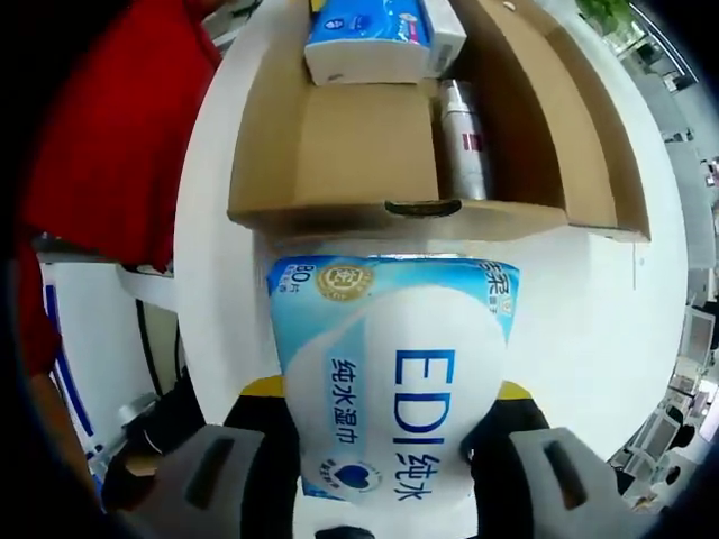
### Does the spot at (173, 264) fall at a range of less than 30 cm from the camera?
Yes.

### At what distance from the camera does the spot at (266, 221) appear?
Approximately 9.2 cm.

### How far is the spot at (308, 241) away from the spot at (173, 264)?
Approximately 13.8 cm.

